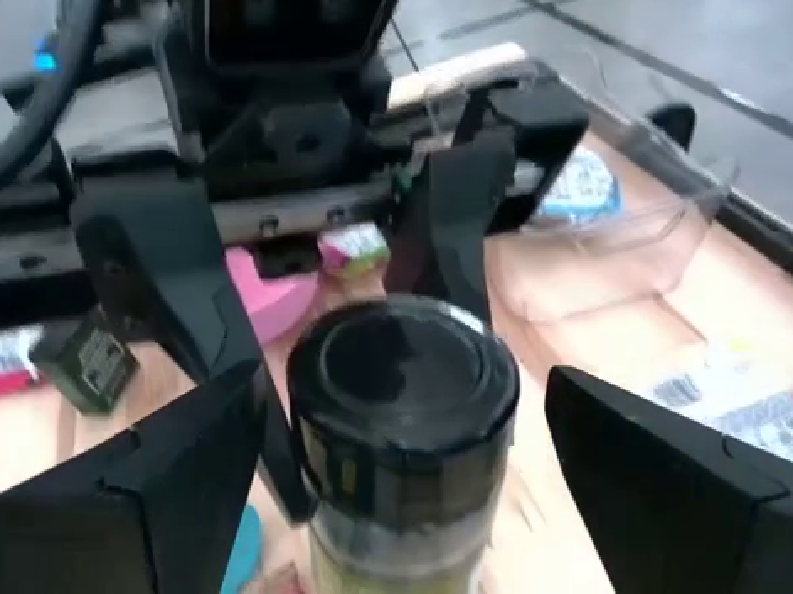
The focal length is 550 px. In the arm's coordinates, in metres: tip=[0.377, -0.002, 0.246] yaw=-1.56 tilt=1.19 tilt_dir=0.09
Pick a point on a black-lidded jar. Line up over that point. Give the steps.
Black-lidded jar: pixel (399, 369)
Spot straight below the gripper: (410, 387)
Offset right in the picture ≈ -0.002 m
Offset up in the picture ≈ -0.002 m
Picture right, in the arm's axes = (cos(yaw), sin(yaw)) = (cos(-1.56), sin(-1.56)) = (0.011, -1.000)
Picture up, in the arm's axes = (-sin(yaw), cos(yaw)) = (1.000, 0.011)
Move = offset right × picture right + offset up × picture up = -0.002 × (0.011, -1.000) + (-0.002) × (1.000, 0.011) = (-0.002, 0.002) m
Target = tip + move = (0.377, -0.002) + (-0.002, 0.002) = (0.375, 0.000) m
Distance to move = √((-0.002)² + 0.002²) = 0.003 m
Already lined up (within 0.02 m)? 0.003 < 0.02, so yes
